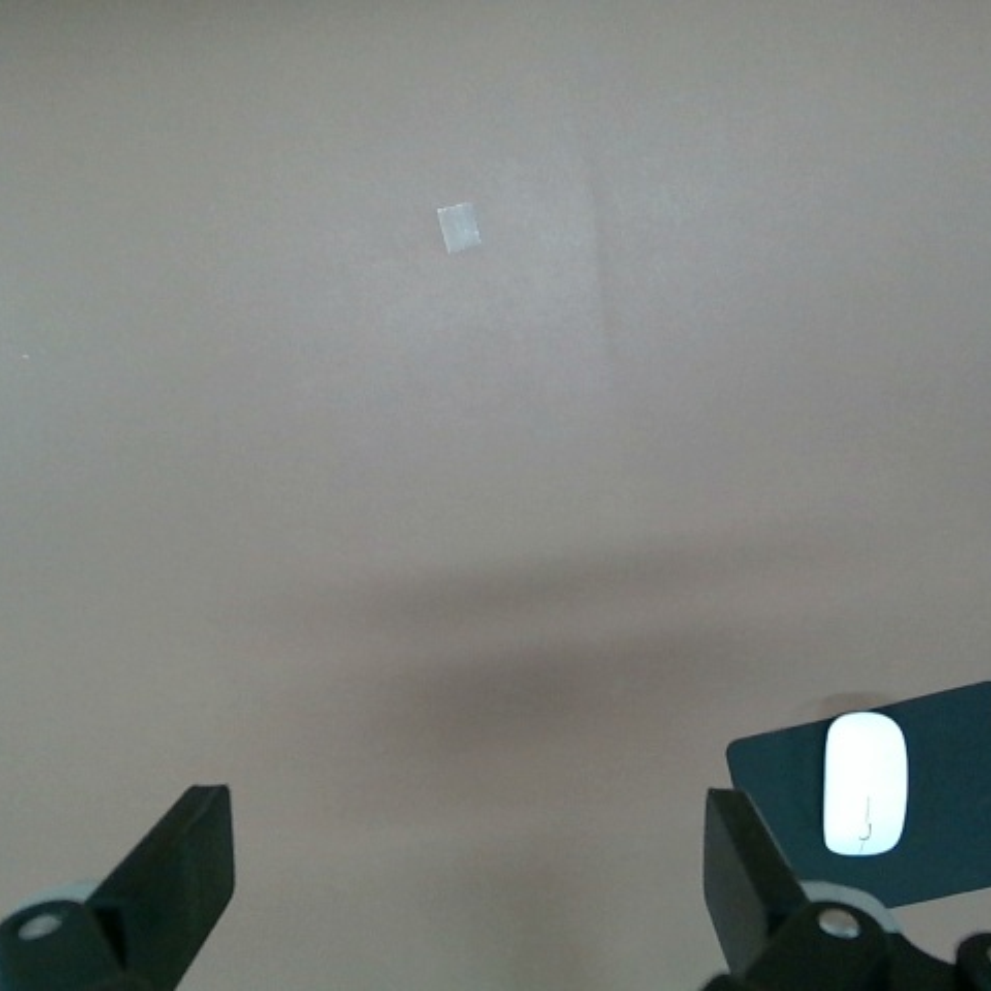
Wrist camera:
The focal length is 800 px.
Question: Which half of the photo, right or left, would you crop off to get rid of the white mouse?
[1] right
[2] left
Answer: [1] right

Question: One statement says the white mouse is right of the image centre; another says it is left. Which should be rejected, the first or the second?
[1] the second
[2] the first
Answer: [1] the second

